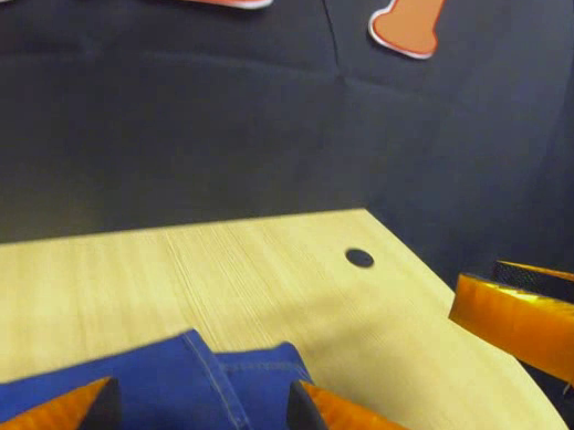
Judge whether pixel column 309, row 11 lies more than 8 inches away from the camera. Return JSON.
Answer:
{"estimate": true}
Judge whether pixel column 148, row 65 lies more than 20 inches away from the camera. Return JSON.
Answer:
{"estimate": false}
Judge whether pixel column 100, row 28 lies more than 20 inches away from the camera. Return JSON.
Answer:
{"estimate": false}
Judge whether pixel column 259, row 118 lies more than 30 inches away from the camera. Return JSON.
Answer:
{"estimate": false}
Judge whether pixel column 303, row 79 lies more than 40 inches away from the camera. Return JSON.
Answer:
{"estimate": false}
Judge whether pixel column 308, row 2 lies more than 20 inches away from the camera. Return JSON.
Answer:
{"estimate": false}
